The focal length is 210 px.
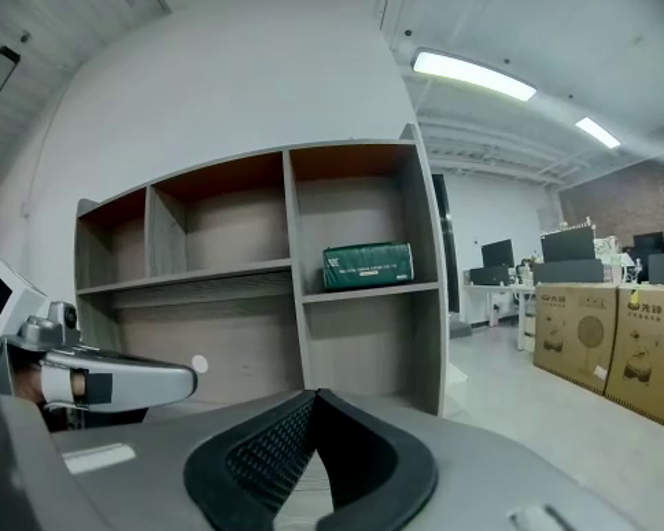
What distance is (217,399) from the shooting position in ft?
1.400

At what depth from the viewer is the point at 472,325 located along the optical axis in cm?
304.9

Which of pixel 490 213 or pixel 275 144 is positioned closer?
pixel 275 144

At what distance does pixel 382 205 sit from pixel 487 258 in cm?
308.2

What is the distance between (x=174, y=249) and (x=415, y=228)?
1.817 ft

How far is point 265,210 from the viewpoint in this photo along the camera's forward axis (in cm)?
48.6

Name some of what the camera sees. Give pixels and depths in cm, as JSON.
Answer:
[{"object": "green pack", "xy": [368, 266], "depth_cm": 36.5}]

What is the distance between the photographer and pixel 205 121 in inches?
19.67

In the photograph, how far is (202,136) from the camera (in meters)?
0.494

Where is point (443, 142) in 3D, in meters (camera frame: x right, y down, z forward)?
(1.638, -1.840, 2.677)

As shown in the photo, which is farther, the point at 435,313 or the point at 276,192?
the point at 276,192

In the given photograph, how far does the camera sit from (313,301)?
1.105ft

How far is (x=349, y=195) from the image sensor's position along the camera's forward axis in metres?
0.493

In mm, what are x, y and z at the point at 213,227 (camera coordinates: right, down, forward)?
(-297, -103, 477)

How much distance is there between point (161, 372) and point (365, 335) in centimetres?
42.6

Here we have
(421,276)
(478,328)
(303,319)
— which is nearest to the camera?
(303,319)

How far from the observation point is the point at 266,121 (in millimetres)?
504

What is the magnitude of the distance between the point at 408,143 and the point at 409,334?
41.3 cm
